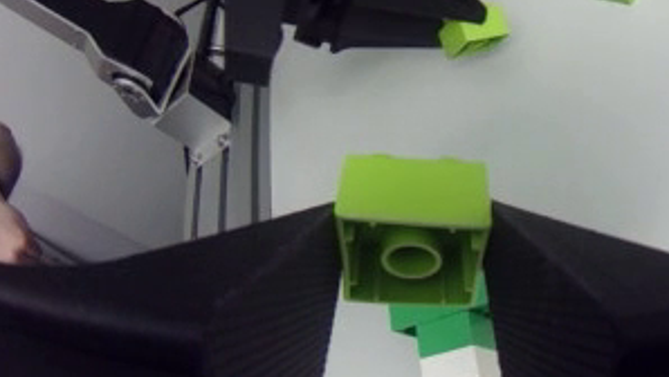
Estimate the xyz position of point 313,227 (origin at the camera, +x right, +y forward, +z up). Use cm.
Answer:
(-0.4, 8.9, -0.7)

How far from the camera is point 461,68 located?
1.187ft

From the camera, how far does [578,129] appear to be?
0.907 feet

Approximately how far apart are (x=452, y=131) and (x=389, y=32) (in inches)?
3.41

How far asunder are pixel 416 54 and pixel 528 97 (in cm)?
12.0

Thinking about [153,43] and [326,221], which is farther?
[153,43]

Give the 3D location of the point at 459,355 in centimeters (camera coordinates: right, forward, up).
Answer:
(5.8, 24.1, -8.5)

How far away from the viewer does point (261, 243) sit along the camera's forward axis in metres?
0.076

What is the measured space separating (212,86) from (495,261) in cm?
41.6

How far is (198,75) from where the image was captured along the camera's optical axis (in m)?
0.465

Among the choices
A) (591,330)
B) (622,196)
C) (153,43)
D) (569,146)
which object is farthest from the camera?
(153,43)

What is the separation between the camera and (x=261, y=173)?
0.458 metres

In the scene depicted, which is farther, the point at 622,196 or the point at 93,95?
the point at 93,95

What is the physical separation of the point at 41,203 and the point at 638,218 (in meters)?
1.404

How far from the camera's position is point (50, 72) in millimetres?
1308

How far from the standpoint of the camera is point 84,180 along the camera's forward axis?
131.7 cm

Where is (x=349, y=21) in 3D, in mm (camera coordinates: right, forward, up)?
(8, 294, 99)

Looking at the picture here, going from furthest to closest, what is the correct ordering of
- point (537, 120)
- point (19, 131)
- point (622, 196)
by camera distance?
1. point (19, 131)
2. point (537, 120)
3. point (622, 196)

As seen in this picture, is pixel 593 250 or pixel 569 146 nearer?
pixel 593 250

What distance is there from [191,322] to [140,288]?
0.035 feet

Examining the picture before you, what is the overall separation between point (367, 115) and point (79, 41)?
26.3 centimetres

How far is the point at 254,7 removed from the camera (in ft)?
0.784

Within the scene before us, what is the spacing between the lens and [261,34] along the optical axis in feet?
0.783
